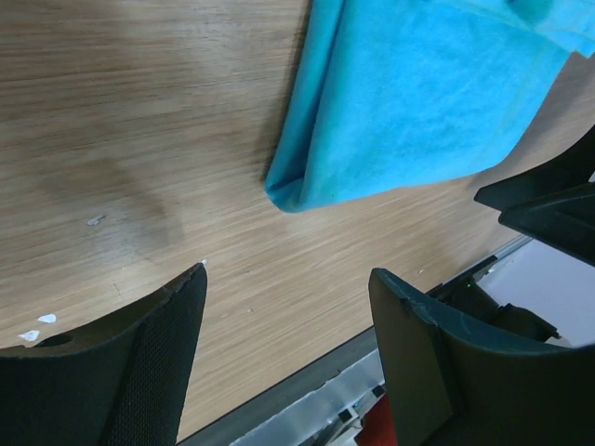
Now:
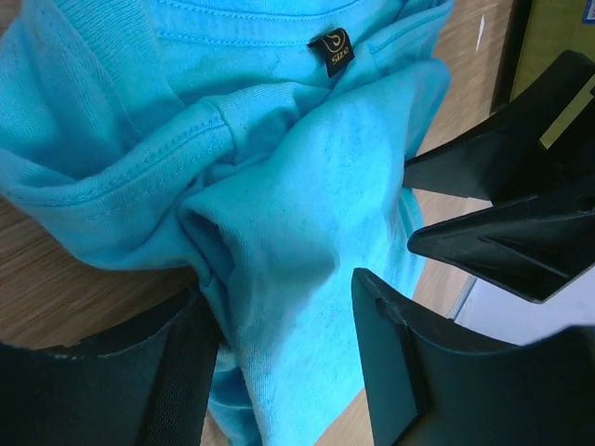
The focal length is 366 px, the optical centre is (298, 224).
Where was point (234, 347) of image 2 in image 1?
moved
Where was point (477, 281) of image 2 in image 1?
[527, 245]
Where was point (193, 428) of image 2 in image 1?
on the gripper
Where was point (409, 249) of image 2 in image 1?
moved
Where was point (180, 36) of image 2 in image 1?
out of view
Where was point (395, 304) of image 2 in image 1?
on the gripper
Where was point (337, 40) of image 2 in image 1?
out of view
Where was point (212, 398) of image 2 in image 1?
on the gripper
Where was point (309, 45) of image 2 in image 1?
out of view
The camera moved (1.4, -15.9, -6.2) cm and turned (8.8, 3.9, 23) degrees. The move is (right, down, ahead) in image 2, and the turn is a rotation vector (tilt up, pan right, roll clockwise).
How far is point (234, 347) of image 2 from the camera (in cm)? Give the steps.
In image 1: it moved, so can't triangulate
Depth ≈ 12.7 cm
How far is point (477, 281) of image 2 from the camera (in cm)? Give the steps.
In image 1: (527, 245)
Lens distortion: small
With the camera's turn undone = (527, 245) rotated by (-8.8, -3.9, -23) degrees = (496, 215)
Shift in y = 215 - 281 = -66 px
Pixels from centre = 215 - 224 = -9 px
Depth = (focal length × move down - pixels from centre × move ahead) / shift = (366 × (-15.9) - (-9) × (-6.2)) / (-66) = (-5819.4 - 55.8) / (-66) = -5875.2 / (-66) = 89.0 cm
